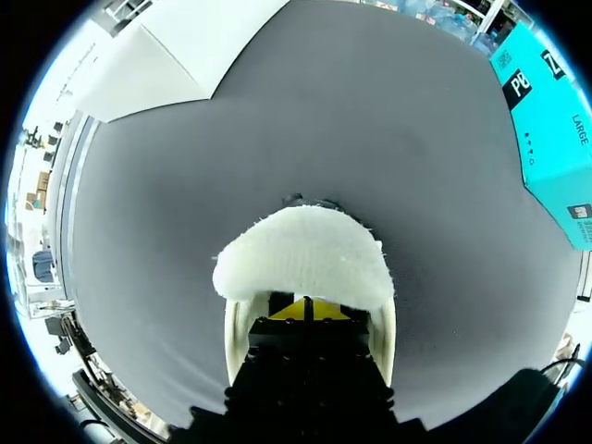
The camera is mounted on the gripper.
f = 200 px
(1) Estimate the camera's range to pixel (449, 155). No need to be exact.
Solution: About 141 millimetres
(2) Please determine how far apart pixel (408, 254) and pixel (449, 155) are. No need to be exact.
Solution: About 104 millimetres
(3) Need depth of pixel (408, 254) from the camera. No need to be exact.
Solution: About 143 millimetres
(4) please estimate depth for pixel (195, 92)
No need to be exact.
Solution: About 148 millimetres
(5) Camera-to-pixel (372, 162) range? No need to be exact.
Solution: About 148 millimetres
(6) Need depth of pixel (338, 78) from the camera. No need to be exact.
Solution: About 153 millimetres
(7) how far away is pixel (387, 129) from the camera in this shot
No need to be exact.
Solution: About 147 millimetres
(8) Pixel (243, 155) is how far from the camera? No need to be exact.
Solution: About 158 millimetres
